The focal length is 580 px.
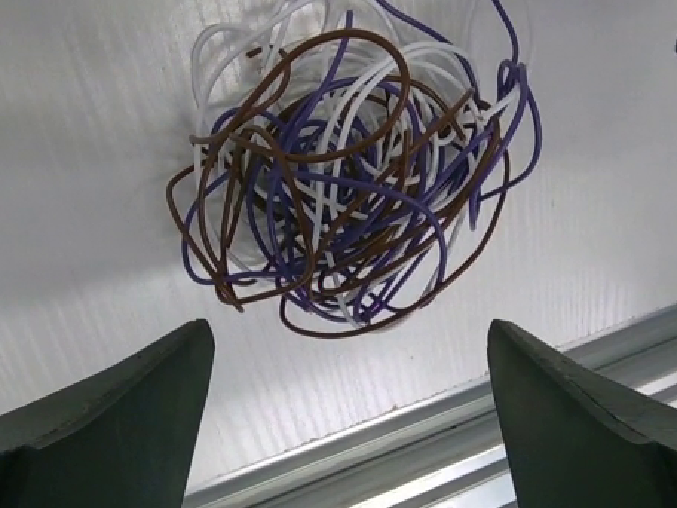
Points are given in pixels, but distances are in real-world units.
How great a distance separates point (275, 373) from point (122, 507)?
0.128 meters

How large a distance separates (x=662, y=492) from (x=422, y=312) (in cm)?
17.0

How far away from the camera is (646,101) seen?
0.233 meters

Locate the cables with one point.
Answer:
(351, 184)

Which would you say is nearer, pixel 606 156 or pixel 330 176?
pixel 330 176

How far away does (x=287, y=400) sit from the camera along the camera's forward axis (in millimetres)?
226

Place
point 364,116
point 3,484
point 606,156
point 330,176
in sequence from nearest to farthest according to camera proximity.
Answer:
1. point 3,484
2. point 330,176
3. point 364,116
4. point 606,156

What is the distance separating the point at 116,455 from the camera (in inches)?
3.58

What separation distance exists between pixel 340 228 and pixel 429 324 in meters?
0.083

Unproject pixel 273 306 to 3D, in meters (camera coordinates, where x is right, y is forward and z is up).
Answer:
(-0.025, 0.211, -0.020)

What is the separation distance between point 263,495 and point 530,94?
0.192 metres

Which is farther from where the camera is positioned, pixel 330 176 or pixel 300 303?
pixel 300 303

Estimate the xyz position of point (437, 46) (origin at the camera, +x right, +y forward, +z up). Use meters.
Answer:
(0.032, 0.192, 0.068)

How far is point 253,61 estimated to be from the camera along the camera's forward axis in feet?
0.596

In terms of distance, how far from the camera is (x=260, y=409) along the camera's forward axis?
8.80 inches

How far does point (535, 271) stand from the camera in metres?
0.244

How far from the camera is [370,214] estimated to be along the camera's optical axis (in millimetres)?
175

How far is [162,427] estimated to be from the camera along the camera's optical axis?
11.1 centimetres
